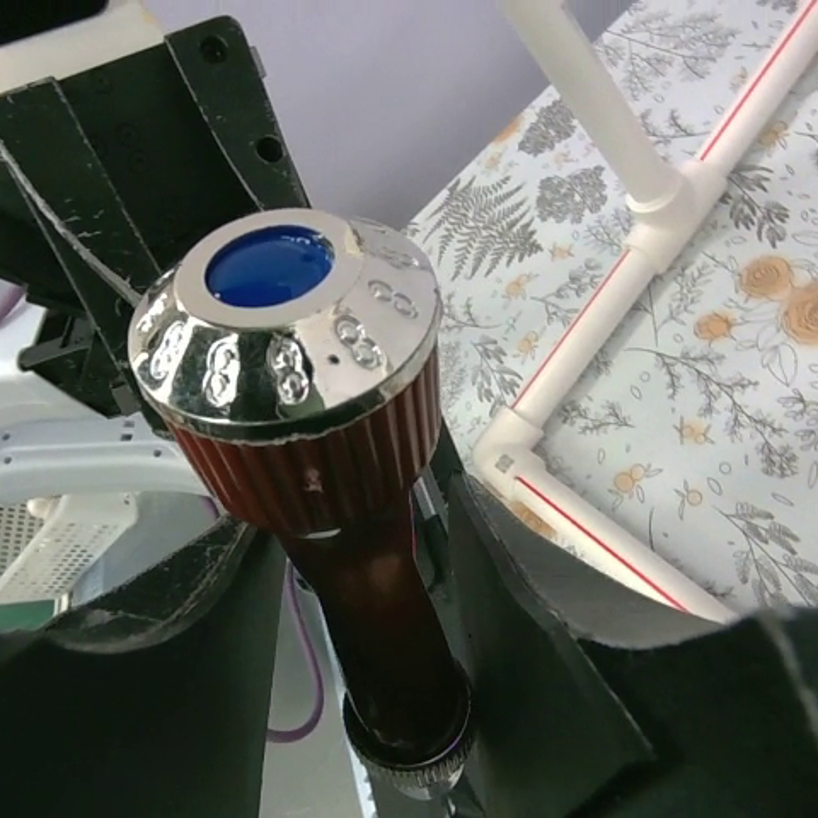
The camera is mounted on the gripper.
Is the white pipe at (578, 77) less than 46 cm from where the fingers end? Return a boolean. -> True
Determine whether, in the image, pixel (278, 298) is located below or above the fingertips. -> Above.
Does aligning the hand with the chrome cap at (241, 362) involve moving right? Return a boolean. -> False
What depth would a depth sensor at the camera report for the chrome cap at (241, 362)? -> Roughly 7.7 cm.
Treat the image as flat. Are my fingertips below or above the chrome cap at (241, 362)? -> Below.
